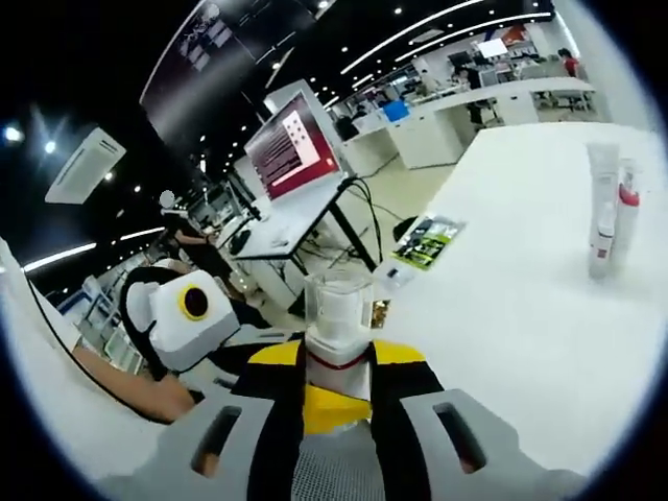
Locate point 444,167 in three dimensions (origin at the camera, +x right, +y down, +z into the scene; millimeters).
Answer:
(1355, -990, 2411)

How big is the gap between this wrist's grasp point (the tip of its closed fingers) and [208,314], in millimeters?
112

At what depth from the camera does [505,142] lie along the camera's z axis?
1.904 feet

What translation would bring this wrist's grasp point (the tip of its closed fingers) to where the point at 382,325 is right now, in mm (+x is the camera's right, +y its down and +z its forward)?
(68, 79, 225)

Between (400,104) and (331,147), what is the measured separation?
2.768 m

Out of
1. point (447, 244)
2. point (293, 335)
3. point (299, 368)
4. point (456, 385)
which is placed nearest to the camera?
point (299, 368)

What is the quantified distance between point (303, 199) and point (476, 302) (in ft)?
1.463

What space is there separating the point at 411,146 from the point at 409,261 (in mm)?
2659

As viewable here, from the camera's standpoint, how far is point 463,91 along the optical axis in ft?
7.797

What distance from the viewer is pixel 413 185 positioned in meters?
2.485

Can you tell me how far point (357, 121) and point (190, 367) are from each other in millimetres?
3654

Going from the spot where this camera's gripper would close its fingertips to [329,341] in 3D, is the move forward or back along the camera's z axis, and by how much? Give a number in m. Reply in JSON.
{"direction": "back", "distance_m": 0.036}

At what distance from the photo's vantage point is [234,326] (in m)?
0.167

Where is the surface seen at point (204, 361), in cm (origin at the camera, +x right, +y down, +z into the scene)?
(-9.9, 8.6, 12.7)

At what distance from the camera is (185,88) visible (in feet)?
1.281

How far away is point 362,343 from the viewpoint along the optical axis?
0.093 m

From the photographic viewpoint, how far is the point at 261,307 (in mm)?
2153

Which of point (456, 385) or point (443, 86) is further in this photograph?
point (443, 86)

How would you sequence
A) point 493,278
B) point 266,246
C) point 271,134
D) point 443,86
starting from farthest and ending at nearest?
1. point 443,86
2. point 271,134
3. point 266,246
4. point 493,278

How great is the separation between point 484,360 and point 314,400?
0.793 feet

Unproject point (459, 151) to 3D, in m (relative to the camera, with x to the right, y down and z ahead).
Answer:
(1.616, -1.235, 2.369)

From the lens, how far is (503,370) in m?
0.177

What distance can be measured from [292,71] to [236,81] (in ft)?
15.103

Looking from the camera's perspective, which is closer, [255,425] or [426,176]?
[255,425]

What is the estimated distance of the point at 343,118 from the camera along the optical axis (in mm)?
3180

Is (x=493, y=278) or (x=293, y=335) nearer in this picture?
(x=293, y=335)

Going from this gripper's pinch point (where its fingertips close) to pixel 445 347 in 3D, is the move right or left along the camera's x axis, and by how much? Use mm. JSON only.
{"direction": "right", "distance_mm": 140}
